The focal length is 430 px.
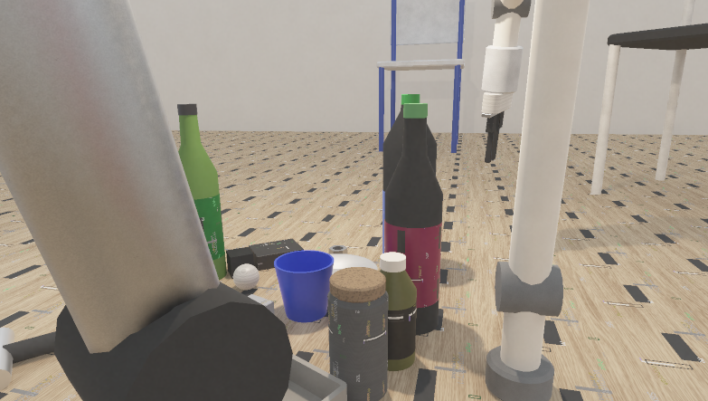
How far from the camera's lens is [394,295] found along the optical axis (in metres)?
0.486

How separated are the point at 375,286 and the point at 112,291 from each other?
0.254 m

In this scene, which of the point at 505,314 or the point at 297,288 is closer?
the point at 505,314

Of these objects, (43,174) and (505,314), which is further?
(505,314)

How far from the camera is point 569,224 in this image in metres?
1.042

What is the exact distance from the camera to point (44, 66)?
6.92 inches

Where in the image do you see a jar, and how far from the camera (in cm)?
(359, 333), 42.3 cm

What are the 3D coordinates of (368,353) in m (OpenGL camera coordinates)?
(0.014, -0.152, -0.430)

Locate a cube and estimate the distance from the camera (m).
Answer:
[239,259], 0.760 m

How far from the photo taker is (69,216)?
0.197m

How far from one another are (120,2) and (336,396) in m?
0.367

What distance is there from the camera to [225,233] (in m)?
1.007

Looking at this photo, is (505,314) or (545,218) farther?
(505,314)

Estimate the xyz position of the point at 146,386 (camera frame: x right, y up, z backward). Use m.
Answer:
(-0.101, -0.090, -0.208)

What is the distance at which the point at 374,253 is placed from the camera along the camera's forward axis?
87.7cm

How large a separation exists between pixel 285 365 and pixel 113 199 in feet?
0.476

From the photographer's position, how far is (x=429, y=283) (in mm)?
568

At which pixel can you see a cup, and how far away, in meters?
(305, 285), 0.591 meters

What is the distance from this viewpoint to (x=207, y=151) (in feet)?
7.984

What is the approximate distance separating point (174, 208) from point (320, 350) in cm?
37.5
